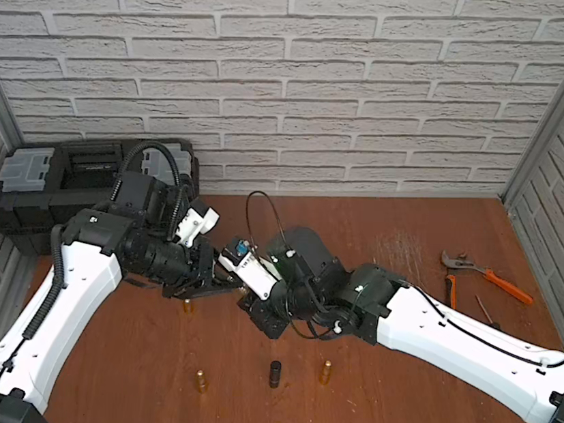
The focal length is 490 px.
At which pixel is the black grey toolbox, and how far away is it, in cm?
(69, 177), 102.6 cm
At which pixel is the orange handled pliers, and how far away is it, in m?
(453, 265), 1.092 m
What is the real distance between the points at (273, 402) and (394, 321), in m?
0.446
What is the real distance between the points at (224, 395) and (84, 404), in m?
0.255
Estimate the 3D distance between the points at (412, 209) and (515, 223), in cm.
27.7
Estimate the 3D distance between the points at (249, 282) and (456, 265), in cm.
60.6
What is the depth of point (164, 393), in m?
0.909
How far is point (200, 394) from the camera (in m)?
0.908
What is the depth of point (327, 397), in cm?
91.2
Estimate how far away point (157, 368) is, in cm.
94.2
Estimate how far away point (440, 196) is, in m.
1.256
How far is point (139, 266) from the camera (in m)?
0.646
